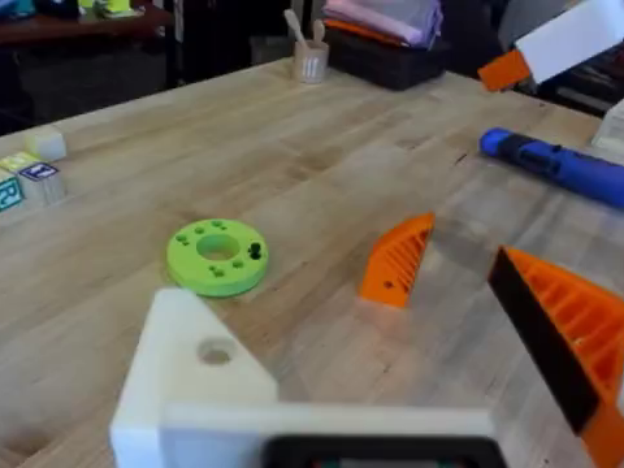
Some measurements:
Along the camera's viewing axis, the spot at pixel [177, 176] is 0.526 m out.
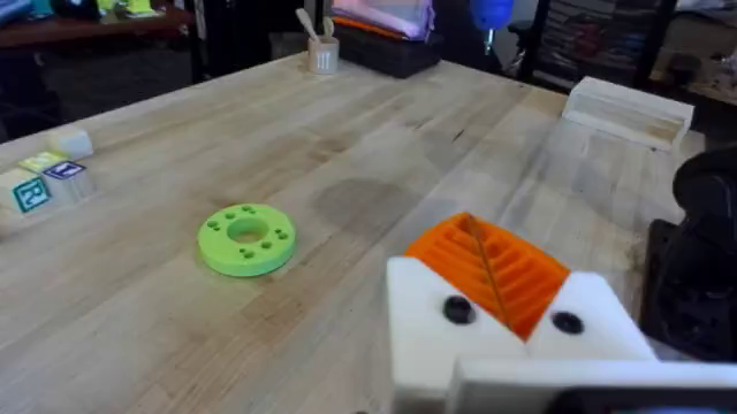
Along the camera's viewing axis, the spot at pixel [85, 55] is 2.714 m out.
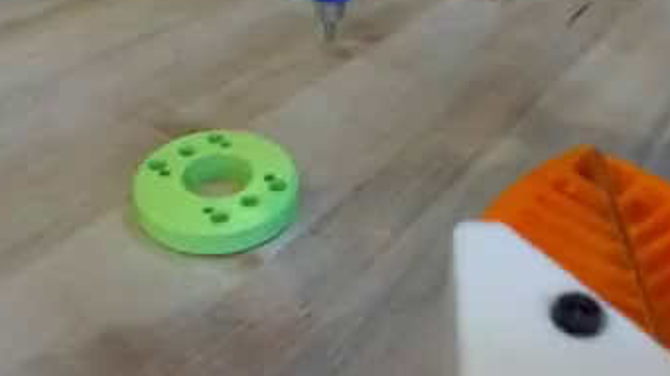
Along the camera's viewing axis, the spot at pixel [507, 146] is 0.471 m out.
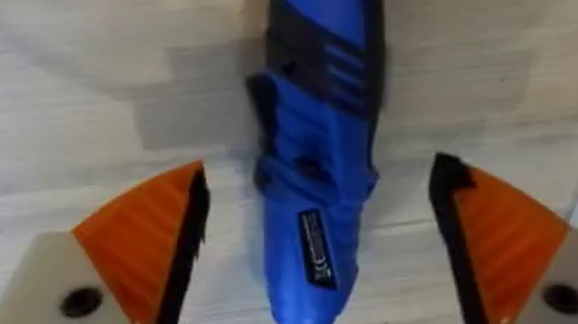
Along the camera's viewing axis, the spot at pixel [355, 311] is 0.334 m out.
